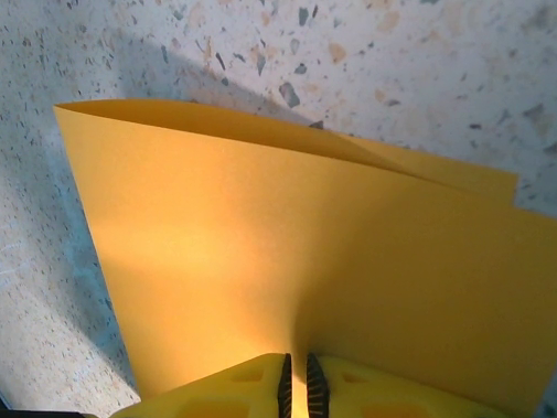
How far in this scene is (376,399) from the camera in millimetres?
68

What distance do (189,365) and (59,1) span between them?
0.106 metres

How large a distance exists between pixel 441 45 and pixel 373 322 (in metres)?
0.046

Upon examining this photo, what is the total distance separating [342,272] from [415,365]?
0.065 feet

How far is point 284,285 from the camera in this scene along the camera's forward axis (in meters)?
0.085

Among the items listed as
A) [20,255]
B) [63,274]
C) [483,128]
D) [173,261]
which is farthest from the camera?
[20,255]

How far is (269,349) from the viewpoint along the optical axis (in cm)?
9.7

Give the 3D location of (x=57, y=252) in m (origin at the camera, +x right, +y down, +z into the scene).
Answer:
(-0.093, 0.018, 0.185)

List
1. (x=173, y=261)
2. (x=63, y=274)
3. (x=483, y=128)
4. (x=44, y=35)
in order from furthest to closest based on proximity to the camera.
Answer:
(x=63, y=274), (x=44, y=35), (x=173, y=261), (x=483, y=128)

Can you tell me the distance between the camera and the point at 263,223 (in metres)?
0.082

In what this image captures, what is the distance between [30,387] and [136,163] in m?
0.318

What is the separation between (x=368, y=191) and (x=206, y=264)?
4.6 centimetres

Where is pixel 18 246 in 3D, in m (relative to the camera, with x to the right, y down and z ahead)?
(-0.134, 0.019, 0.226)

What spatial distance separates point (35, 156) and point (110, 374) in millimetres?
97

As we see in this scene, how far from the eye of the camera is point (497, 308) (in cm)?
5.9

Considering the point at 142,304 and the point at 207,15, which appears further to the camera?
the point at 142,304

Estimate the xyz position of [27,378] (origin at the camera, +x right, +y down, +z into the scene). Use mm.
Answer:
(-190, 129, 331)

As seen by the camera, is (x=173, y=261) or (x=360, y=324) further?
(x=173, y=261)

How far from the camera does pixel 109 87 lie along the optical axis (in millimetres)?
114

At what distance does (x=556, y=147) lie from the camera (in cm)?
4.9

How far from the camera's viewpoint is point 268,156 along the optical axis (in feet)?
0.248

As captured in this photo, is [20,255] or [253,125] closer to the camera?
[253,125]

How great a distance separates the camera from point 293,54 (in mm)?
71
